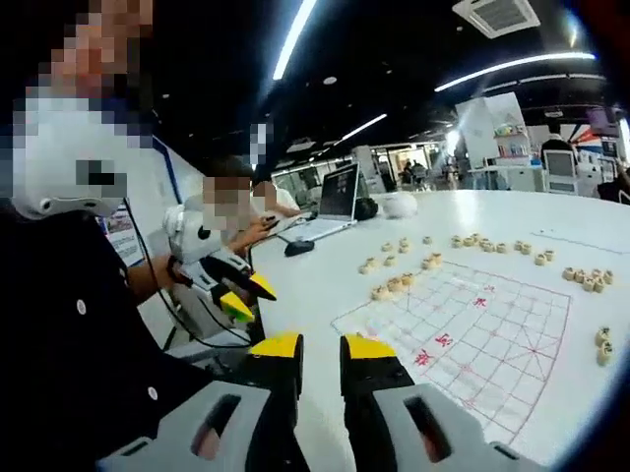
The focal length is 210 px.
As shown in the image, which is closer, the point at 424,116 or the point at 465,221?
the point at 465,221

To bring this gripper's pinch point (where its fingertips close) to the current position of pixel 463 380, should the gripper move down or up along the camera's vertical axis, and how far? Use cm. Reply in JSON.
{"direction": "down", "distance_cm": 7.6}

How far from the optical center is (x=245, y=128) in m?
3.507

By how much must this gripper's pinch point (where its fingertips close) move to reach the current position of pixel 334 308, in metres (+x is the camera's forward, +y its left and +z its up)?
(0.188, -0.009, -0.057)

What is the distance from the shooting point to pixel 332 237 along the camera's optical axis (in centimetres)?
74.1

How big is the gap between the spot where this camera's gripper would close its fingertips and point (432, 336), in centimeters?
14.6

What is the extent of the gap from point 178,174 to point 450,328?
4.238 m

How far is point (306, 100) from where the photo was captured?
3.200 meters

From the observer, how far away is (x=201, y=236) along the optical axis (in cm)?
26.0

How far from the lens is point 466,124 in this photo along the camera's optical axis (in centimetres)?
338.5

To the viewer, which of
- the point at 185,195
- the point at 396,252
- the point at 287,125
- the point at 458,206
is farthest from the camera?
the point at 287,125

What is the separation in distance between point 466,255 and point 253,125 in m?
4.203

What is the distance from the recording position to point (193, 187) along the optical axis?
3.788m

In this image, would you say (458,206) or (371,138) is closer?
(458,206)

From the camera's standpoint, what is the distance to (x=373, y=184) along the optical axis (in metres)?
5.352

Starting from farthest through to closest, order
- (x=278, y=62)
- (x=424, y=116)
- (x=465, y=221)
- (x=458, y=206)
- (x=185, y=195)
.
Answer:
(x=424, y=116)
(x=185, y=195)
(x=278, y=62)
(x=458, y=206)
(x=465, y=221)

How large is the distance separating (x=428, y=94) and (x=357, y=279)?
16.449 feet

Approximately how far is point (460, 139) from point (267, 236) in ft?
16.584

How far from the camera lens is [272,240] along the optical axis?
0.989 m

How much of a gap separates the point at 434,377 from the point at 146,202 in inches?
114.54

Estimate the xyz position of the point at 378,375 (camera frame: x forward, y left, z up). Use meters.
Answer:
(0.067, -0.023, -0.055)

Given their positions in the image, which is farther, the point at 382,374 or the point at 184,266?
the point at 184,266

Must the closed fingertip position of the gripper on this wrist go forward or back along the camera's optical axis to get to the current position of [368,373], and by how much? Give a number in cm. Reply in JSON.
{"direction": "back", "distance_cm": 5.9}

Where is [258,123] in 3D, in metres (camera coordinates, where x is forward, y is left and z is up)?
(3.506, 1.236, 2.231)

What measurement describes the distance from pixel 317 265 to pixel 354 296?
0.640 ft

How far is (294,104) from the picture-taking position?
3.229 meters

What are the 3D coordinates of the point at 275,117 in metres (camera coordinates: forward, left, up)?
(3.489, 0.900, 2.325)
